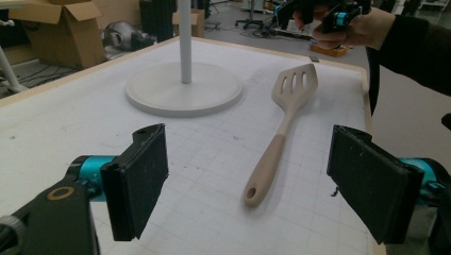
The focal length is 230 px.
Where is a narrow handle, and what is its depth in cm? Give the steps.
Location: (259, 183)
Edges: (256, 166), (274, 174)
Apparent size = √((274 - 256)² + (174 - 166)²) = 20 px
Real size ≈ 2.0 cm
Depth = focal length × real size / apparent size = 230 × 2.0 / 20 = 23.0 cm
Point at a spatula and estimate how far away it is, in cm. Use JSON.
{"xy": [296, 83], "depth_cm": 39.8}
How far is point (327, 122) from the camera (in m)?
0.352
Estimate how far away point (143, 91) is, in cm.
38.0
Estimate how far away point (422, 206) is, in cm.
6.4
